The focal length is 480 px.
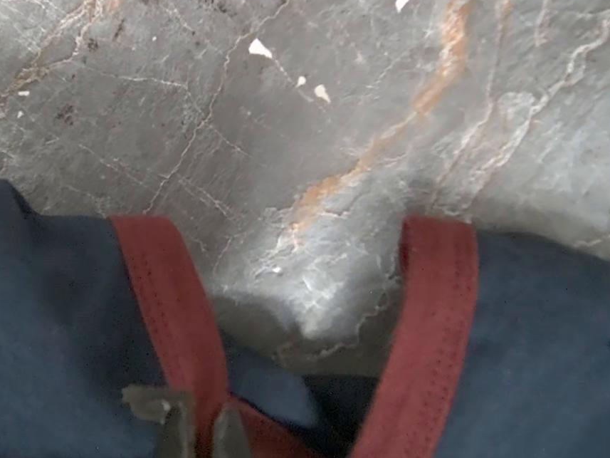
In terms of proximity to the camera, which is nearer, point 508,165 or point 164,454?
point 164,454

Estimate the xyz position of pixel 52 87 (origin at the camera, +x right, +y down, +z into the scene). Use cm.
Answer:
(-8.9, -4.6, 15.0)

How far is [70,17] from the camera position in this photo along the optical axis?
145mm

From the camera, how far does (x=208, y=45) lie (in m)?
0.150

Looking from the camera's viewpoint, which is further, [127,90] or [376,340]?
[376,340]

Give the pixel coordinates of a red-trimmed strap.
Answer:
(168, 308)

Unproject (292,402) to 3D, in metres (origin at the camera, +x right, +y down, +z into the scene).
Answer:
(-0.006, 0.048, 0.155)

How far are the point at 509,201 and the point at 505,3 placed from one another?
0.057 meters

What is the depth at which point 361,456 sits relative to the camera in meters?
0.129

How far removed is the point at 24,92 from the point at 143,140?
47 millimetres

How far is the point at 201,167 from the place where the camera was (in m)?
0.159

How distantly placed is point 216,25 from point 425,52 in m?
0.067

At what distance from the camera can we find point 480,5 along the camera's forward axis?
0.497ft

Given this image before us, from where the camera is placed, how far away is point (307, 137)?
15.8 centimetres

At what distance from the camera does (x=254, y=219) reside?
0.163 m

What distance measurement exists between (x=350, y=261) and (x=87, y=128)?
10.0cm

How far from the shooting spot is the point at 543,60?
0.512ft

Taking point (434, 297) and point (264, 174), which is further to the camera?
point (264, 174)
